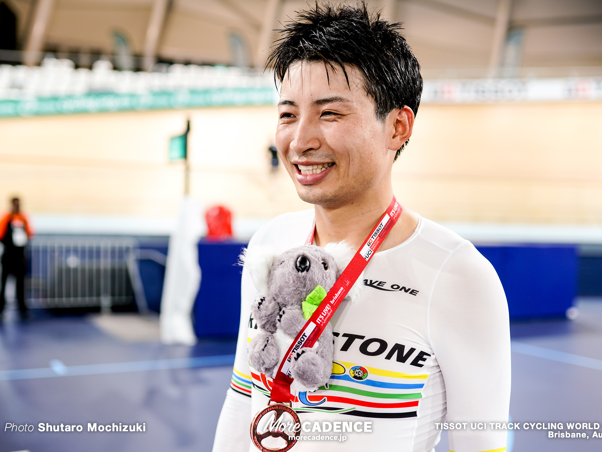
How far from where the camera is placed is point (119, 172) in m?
12.4

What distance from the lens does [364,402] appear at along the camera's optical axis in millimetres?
1059

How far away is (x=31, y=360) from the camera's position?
5.16 m

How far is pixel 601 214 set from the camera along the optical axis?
12.9 meters

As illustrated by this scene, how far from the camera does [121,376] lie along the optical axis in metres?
4.64

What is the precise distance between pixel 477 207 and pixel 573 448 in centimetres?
1052

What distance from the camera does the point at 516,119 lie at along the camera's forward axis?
15792 mm

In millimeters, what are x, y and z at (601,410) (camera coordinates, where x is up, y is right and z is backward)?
(-1521, 2485, -3908)

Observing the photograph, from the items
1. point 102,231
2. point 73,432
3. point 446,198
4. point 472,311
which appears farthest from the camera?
point 446,198

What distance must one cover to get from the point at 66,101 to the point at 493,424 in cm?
1757

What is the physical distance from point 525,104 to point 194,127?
36.7ft

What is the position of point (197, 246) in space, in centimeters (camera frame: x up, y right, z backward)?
(-26, -129, -605)

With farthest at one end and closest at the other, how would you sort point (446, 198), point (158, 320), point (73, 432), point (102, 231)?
1. point (446, 198)
2. point (102, 231)
3. point (158, 320)
4. point (73, 432)

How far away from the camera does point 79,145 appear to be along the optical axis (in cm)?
1696

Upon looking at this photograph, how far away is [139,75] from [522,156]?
43.8 feet

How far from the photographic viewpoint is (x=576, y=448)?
10.9ft

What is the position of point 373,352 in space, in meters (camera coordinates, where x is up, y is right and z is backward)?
(-0.28, 0.16, -1.06)

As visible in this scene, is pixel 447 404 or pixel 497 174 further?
pixel 497 174

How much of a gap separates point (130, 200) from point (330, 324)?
1192 centimetres

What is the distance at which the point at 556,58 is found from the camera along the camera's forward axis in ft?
58.0

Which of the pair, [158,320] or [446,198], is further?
[446,198]

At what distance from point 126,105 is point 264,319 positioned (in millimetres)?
16795

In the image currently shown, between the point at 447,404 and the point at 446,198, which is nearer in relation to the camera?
the point at 447,404
